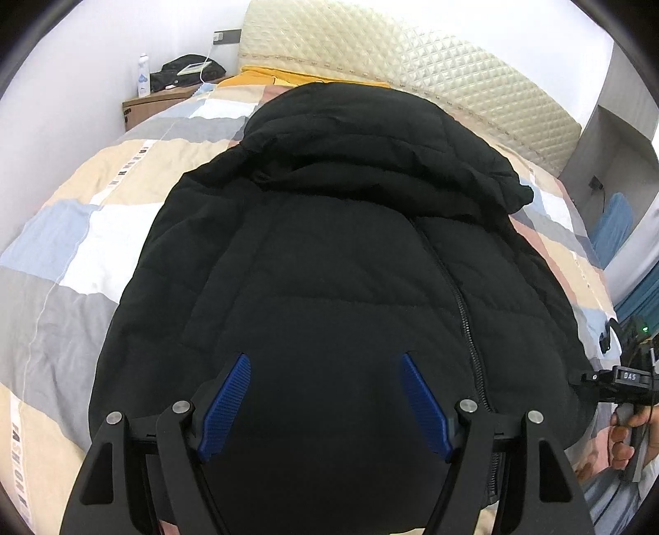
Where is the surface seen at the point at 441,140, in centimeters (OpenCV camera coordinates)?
(15.0, -19.0, 26.4)

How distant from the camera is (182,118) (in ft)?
1.61

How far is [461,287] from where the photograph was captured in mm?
215

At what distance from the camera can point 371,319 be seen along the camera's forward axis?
17.5 centimetres

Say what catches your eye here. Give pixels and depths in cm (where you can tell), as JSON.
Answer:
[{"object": "wooden nightstand", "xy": [156, 103], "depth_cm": 66.2}, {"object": "quilted cream headboard", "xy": [453, 69]}, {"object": "patchwork duvet", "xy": [82, 230]}, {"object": "black puffer jacket", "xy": [329, 230], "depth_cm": 23.8}, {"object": "yellow pillow", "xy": [288, 78], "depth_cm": 68.3}]

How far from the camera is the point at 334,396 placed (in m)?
0.14

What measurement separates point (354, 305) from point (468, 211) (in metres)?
0.26

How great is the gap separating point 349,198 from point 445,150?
0.14 meters

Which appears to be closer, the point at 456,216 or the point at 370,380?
the point at 370,380

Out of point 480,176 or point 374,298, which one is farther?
point 480,176

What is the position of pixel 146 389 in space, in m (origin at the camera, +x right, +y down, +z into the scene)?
(-0.100, 0.057, 0.108)

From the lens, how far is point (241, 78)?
0.65 m

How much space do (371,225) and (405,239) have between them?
38 millimetres

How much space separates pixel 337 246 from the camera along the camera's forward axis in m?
0.22

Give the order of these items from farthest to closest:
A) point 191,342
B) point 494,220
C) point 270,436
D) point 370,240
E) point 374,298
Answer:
point 494,220 > point 370,240 > point 374,298 > point 191,342 > point 270,436

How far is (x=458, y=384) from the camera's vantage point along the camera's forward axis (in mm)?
151

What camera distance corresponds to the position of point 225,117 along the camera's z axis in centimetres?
51.1

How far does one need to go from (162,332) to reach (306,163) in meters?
0.23
